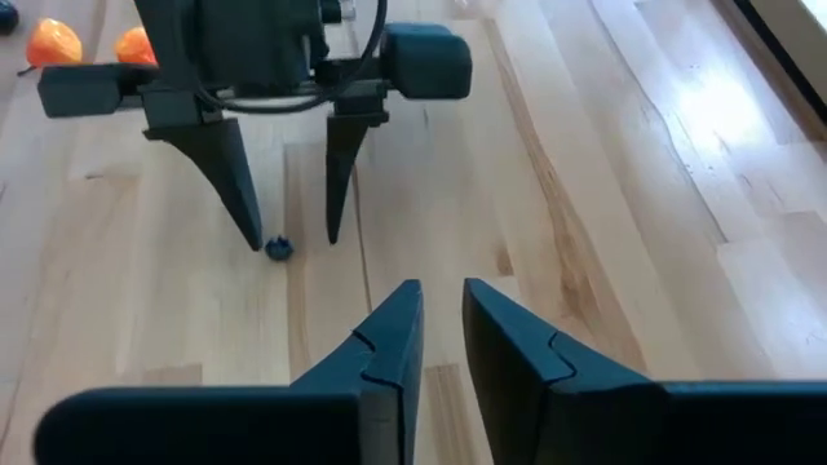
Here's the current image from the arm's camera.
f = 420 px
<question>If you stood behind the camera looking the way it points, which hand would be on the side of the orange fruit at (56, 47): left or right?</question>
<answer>left</answer>
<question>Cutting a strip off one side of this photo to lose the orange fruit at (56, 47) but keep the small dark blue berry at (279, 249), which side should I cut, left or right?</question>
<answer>left</answer>
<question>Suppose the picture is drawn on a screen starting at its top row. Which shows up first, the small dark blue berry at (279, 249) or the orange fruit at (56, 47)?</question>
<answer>the orange fruit</answer>
